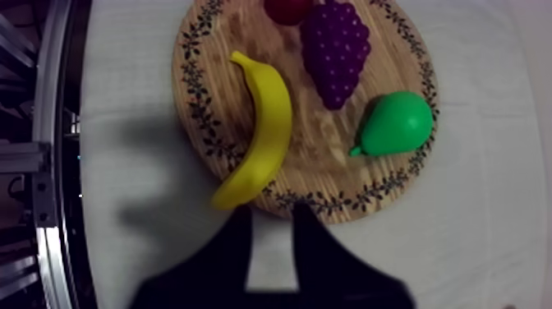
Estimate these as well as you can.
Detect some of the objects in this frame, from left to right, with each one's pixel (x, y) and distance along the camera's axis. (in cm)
- round wooden board: [214, 105], 28.0 cm
- yellow banana: [264, 156], 25.3 cm
- purple grape bunch: [336, 49], 28.1 cm
- green pear: [401, 122], 27.9 cm

